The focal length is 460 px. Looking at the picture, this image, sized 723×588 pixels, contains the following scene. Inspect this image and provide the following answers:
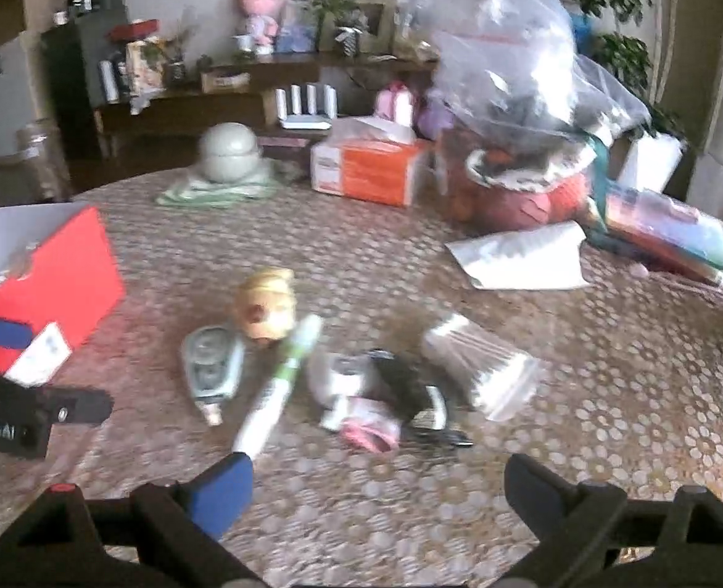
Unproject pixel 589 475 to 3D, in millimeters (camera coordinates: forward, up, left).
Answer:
(268, -120, -156)

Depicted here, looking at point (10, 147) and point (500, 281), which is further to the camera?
point (10, 147)

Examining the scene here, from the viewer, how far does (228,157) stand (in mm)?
602

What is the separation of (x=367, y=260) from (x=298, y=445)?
0.755 feet

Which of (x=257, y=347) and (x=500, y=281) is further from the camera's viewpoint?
(x=500, y=281)

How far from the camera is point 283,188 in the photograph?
24.71 inches

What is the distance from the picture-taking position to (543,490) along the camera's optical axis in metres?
0.095

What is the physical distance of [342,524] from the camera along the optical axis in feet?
0.821

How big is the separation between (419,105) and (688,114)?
1059 millimetres

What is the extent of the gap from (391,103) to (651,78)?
3.291 feet

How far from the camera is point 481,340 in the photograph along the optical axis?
1.135ft

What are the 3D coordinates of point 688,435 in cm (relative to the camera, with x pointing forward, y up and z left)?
(28.6, -10.5, -26.0)

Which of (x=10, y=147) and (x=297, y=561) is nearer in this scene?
(x=297, y=561)

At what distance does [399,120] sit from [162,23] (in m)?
1.597

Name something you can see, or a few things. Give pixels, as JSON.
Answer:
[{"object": "big clear plastic bag", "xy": [521, 91]}]

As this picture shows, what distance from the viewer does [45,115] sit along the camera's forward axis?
2389mm

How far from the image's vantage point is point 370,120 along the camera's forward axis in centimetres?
55.5

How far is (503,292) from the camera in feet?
1.411
